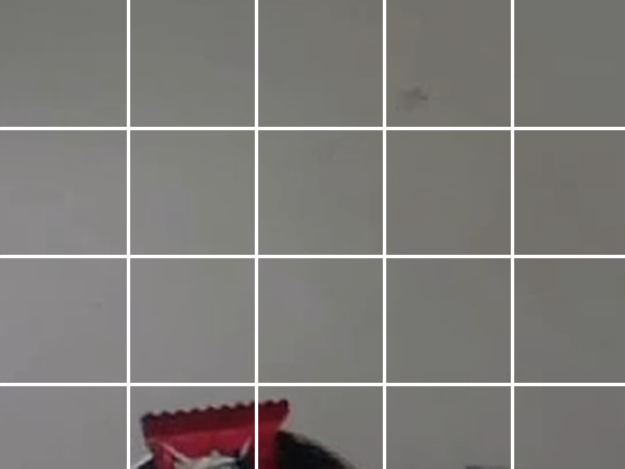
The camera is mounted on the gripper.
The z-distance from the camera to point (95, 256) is 0.344 meters.
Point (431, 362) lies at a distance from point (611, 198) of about 0.075 meters.
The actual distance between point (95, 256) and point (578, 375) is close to 0.146 meters.
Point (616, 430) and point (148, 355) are 0.133 meters apart.
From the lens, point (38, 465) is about 0.317 meters away.
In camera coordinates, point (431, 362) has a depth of 0.316 meters.
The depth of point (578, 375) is 0.309 meters.
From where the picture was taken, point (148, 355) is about 0.327 meters away.
